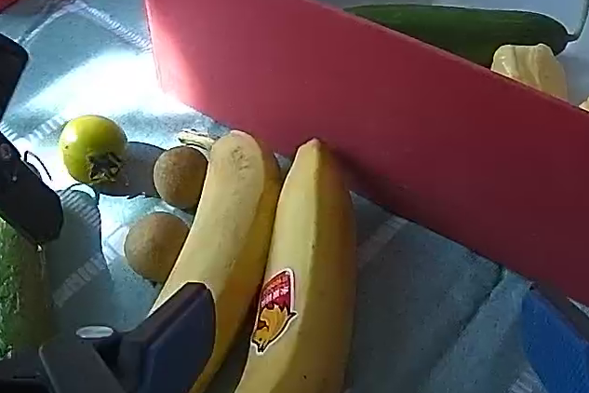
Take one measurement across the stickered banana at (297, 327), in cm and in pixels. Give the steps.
True size ~ 3.7 cm
Endpoints: (255, 314), (351, 344)
Size in the image = sqrt((351 - 255)**2 + (344 - 314)**2) = 101 px
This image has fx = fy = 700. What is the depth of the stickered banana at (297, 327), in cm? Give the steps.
Depth = focal length * true size / size in the image = 700 * 3.7 / 101 = 25.6 cm
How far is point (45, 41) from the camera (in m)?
0.40
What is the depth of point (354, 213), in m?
0.29
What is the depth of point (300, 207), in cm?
27.8
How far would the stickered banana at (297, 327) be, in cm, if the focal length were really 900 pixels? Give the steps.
Depth = focal length * true size / size in the image = 900 * 3.7 / 101 = 33.0 cm
